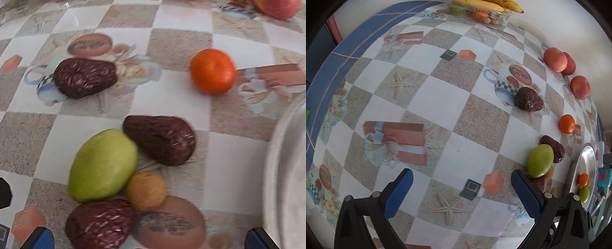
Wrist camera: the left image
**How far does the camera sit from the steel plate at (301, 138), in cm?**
16.4 cm

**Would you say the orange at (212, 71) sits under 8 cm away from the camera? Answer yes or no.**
no

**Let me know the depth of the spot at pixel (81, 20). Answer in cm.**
27.5 cm

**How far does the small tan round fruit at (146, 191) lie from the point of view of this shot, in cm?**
13.5 cm

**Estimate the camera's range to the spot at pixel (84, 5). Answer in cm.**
29.9 cm

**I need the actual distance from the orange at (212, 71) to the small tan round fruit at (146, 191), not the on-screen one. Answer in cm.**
10.5 cm

